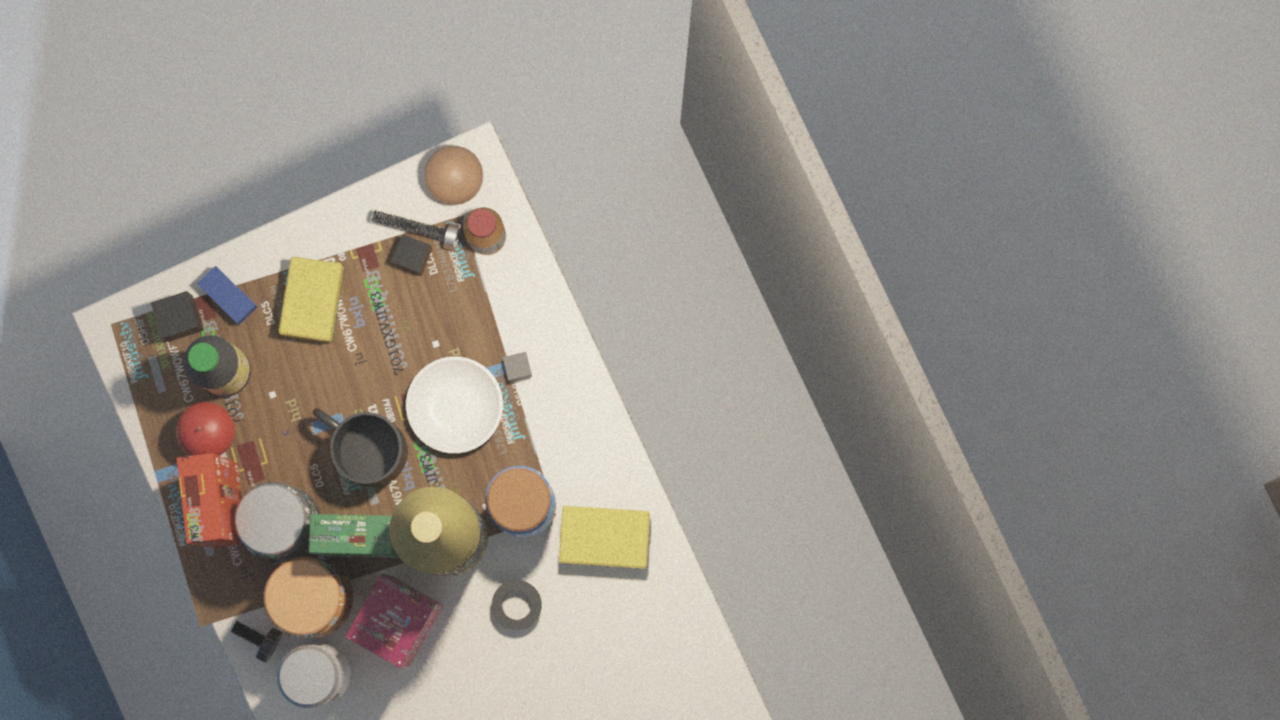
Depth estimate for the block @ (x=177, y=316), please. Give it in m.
2.88 m

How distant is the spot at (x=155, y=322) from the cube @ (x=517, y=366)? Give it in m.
0.41 m

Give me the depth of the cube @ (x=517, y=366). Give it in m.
2.89 m

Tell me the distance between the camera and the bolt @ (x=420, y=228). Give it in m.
2.91 m

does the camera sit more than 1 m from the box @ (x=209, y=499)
yes

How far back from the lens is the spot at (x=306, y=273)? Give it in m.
2.89 m

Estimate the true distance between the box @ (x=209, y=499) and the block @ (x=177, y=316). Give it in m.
0.26 m

